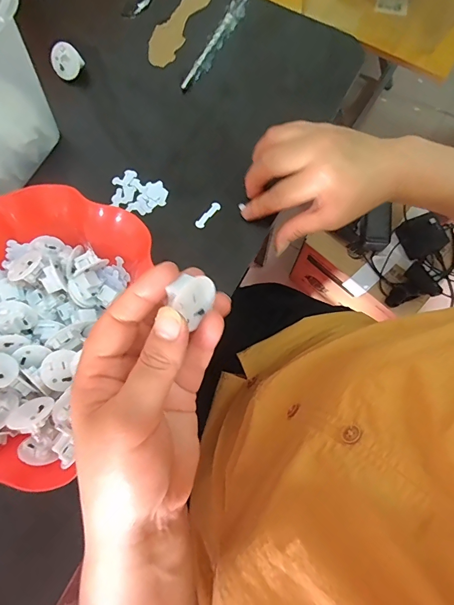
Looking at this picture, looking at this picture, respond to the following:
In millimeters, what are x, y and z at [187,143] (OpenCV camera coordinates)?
(-41, -165, 397)

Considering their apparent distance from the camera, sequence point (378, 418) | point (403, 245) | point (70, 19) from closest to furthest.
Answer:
point (378, 418) < point (70, 19) < point (403, 245)

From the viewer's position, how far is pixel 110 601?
0.660 ft

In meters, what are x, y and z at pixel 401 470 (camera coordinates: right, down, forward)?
(0.096, 0.093, 0.210)

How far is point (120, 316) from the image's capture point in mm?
210

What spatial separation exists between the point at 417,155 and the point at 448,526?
0.287 meters

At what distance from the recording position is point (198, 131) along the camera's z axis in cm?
40.0

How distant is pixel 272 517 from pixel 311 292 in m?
0.888

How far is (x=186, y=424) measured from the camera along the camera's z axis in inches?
9.23

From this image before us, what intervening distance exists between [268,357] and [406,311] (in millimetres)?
505

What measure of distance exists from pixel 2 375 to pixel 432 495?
0.292 metres

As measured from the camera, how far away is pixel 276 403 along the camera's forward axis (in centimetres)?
33.1

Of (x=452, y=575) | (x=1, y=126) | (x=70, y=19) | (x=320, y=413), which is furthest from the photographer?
(x=70, y=19)

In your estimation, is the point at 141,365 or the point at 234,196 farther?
the point at 234,196

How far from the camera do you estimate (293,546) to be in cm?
20.5

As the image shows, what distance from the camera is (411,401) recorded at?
0.228 metres

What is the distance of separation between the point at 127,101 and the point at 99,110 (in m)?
0.031

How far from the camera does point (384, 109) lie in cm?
129.1

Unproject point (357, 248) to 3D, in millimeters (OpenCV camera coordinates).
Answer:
(285, -119, 833)

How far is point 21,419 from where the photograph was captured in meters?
0.272

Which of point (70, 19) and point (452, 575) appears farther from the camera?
point (70, 19)

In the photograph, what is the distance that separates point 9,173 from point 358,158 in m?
0.322
